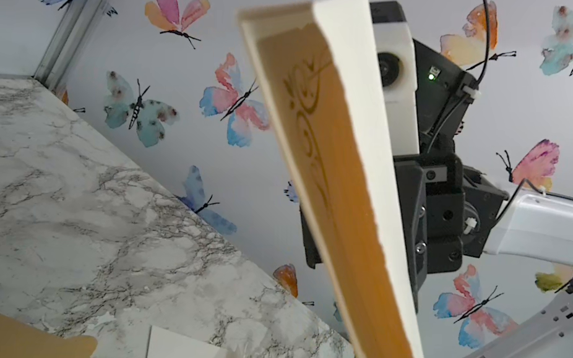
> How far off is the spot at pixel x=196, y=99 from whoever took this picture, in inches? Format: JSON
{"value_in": 32}
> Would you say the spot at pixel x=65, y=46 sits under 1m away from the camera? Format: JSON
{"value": true}
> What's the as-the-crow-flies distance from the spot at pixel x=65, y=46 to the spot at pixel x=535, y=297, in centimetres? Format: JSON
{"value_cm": 95}
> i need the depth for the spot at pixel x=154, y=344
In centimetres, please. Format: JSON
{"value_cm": 51}
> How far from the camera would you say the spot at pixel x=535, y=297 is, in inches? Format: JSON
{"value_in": 27}
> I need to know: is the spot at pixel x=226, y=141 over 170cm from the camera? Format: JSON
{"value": false}
